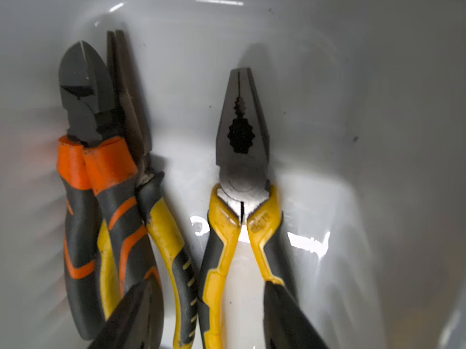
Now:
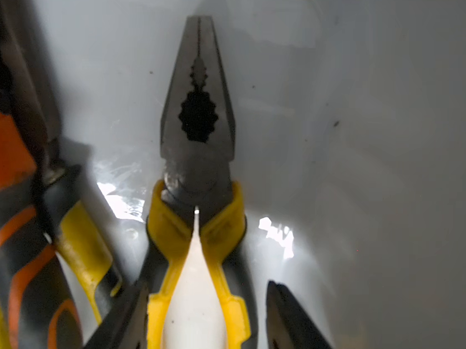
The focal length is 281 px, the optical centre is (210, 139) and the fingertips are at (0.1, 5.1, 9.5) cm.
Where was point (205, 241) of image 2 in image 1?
[250, 229]
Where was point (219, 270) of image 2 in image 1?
[262, 253]
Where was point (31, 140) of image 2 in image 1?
[135, 155]
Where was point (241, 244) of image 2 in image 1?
[279, 232]
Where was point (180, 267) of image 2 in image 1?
[233, 249]
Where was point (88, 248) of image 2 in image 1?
[168, 230]
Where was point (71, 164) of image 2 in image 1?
[158, 171]
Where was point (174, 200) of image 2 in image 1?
[226, 197]
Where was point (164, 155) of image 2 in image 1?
[219, 164]
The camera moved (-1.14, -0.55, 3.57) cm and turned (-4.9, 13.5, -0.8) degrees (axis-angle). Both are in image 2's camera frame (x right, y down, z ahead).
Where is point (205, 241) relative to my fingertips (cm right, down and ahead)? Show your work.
In image 1: (250, 229)
Lens distortion: small
Without the rotation = (250, 229) rotated by (4.9, -13.5, 0.8) degrees = (182, 203)
Parallax in y = 203 - 241 = -38 px
Pixels from centre = 203 - 139 = 64 px
Depth = (focal length * move down - pixels from centre * move ahead) / parallax = (281 * (-0.55) - 64 * 3.57) / (-38) = (-154.55 - 228.48) / (-38) = -383.03 / (-38) = 10.1 cm
Right of the camera ≈ -0.2 cm
Down from the camera ≈ 3.4 cm
Offset = (right, down, depth) - fingertips = (-0.2, 3.4, 10.1) - (0.1, 5.1, 9.5) = (-0.3, -1.7, 0.6) cm
If I closed now, would that point be between the fingertips? maybe
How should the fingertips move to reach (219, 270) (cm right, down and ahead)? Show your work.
In image 1: (262, 253)
Lens distortion: small
Without the rotation = (262, 253) rotated by (4.9, -13.5, 0.8) degrees = (193, 225)
Parallax in y = 225 - 270 = -45 px
Pixels from centre = 225 - 139 = 86 px
Depth = (focal length * move down - pixels from centre * move ahead) / parallax = (281 * (-0.55) - 86 * 3.57) / (-45) = (-154.55 - 307.02) / (-45) = -461.57 / (-45) = 10.3 cm
Right of the camera ≈ 0.4 cm
Down from the camera ≈ 4.5 cm
Offset = (right, down, depth) - fingertips = (0.4, 4.5, 10.3) - (0.1, 5.1, 9.5) = (0.3, -0.6, 0.8) cm
If I closed now, would that point be between the fingertips? maybe
